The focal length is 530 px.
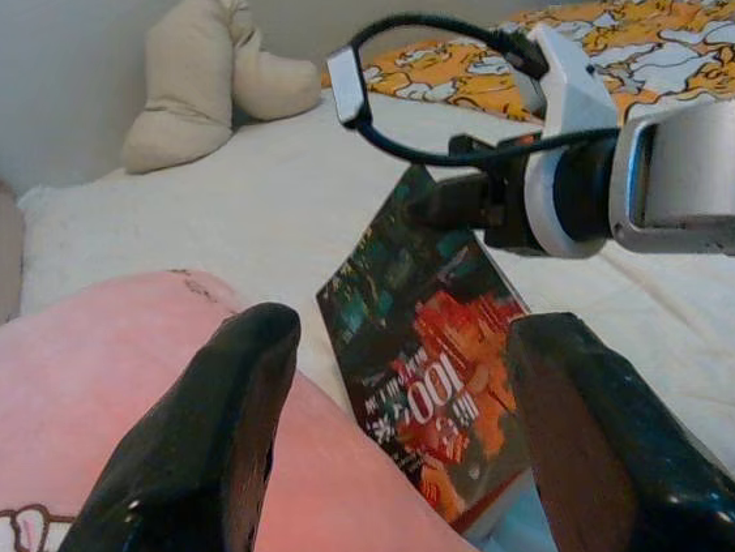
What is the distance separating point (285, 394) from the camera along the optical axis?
102 mm

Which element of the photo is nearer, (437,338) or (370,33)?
(370,33)

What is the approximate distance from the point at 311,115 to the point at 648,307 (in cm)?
83.2

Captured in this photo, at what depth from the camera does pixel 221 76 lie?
109.3cm

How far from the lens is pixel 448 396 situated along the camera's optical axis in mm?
301

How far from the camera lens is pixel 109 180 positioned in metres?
1.094

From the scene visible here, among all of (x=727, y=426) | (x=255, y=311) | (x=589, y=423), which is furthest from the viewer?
(x=727, y=426)

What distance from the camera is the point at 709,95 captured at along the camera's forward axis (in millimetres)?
780

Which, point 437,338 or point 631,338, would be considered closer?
point 437,338

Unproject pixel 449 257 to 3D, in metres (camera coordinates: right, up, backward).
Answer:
(0.048, 0.011, -0.317)

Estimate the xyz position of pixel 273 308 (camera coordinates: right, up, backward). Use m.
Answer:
(-0.018, -0.006, -0.099)

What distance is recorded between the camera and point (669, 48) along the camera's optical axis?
38.22 inches

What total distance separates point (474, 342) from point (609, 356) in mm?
215

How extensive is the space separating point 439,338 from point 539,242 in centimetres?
9.0

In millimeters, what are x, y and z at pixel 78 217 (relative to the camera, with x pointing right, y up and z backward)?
(-517, 105, -944)

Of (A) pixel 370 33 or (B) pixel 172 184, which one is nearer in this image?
(A) pixel 370 33

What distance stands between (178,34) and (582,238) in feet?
3.455

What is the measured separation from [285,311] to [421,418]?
0.767ft

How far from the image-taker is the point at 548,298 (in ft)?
1.619

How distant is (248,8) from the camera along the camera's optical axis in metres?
1.106

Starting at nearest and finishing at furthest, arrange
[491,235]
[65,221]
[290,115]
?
[491,235] < [65,221] < [290,115]

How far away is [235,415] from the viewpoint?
2.68 inches

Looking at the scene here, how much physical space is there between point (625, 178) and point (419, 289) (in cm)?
15.1
